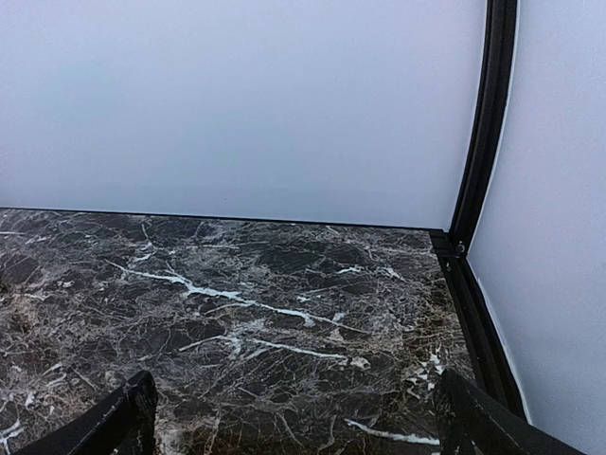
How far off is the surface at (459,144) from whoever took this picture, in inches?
15.6 inches
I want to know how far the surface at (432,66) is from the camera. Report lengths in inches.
13.7 inches
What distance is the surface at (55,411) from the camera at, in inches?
7.6 inches
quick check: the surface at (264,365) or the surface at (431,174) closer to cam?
the surface at (264,365)
